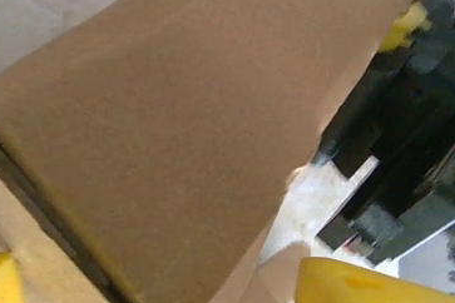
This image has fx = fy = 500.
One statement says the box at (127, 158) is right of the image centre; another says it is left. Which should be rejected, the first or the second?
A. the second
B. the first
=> B
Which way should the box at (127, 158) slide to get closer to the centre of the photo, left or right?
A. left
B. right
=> B
